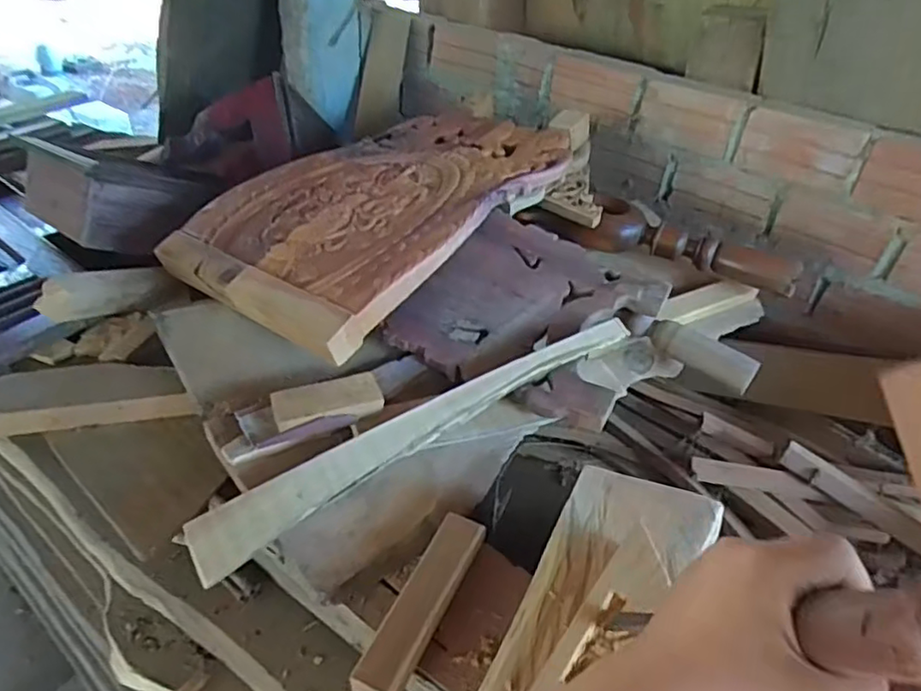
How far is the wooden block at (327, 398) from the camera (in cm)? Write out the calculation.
Edge pixels: (272, 414), (381, 389)
Real size ≈ 11.6 cm
Size in pixels = √((381 - 272)² + (414 - 389)²) = 112 px
Focal length ≈ 640 px
Depth = focal length · real size / size in pixels = 640 · 11.6 / 112 = 66.3 cm
